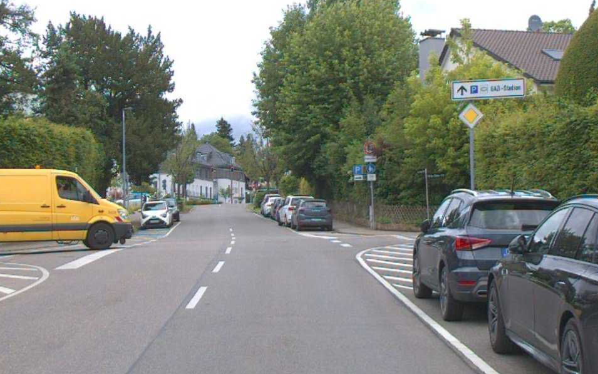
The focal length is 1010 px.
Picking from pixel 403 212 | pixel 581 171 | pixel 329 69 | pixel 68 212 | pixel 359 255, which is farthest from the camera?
pixel 329 69

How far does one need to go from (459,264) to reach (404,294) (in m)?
3.42

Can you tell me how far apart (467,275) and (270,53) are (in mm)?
58034

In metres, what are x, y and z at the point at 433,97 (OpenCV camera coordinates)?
(5.79, -3.71, 43.83)

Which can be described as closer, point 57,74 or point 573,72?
point 573,72

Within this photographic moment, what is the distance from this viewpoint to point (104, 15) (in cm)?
6262

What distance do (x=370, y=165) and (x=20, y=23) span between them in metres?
29.7

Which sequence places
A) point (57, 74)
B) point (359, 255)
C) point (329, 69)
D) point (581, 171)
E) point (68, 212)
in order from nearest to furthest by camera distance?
point (581, 171) → point (359, 255) → point (68, 212) → point (57, 74) → point (329, 69)

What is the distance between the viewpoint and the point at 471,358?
9.46 metres

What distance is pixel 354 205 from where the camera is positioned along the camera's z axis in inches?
2222

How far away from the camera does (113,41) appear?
6216cm

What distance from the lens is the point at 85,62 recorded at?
5916 cm

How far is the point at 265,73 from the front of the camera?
6847 cm

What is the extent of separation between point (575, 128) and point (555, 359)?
1081 centimetres

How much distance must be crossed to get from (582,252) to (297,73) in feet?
196

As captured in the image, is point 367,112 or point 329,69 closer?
point 367,112

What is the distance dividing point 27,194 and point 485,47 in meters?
31.0

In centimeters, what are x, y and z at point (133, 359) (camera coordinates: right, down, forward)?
(-153, 153, 937)

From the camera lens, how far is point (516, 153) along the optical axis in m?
22.6

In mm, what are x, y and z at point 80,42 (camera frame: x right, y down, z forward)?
(-13399, -8406, 61829)

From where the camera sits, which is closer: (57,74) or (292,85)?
(57,74)

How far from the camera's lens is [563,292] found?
23.9 ft

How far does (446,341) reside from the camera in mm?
10519
